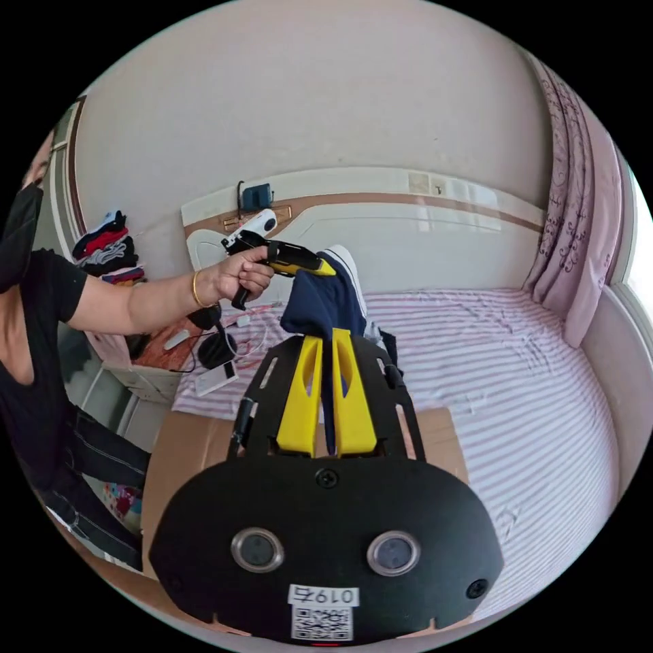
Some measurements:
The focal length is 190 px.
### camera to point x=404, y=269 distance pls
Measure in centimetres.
Its depth is about 86.2 centimetres.

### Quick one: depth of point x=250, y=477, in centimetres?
Close to 4.3 centimetres.

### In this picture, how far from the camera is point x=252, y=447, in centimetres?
5.6 centimetres or so.

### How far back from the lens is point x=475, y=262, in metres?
It's about 0.814 metres away.

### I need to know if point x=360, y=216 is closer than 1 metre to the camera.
Yes.

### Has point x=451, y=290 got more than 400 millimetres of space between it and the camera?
Yes.

